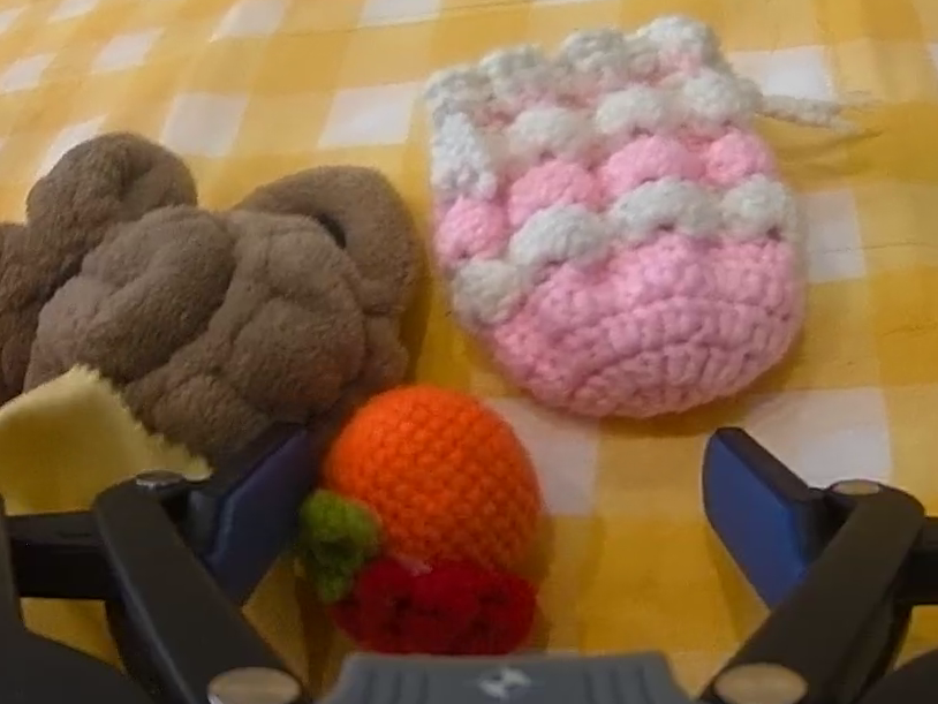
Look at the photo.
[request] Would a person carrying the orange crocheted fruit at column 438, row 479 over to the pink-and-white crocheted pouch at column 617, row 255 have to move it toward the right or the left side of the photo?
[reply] right
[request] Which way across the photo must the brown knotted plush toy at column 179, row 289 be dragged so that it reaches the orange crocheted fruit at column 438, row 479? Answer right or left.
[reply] right
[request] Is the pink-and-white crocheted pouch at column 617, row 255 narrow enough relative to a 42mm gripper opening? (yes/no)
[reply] no
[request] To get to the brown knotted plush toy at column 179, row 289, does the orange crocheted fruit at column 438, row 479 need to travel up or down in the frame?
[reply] up
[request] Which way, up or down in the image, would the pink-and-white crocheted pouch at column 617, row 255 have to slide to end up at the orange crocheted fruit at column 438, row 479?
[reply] down
